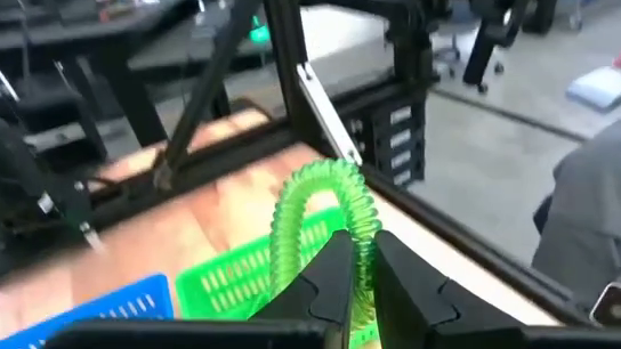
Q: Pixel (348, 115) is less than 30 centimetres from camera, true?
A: nope
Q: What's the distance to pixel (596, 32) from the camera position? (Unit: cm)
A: 301.3 centimetres
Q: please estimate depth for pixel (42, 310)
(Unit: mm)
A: 364 millimetres
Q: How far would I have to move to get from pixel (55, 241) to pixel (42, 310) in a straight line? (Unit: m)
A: 0.085 metres
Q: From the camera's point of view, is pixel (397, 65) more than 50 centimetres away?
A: yep
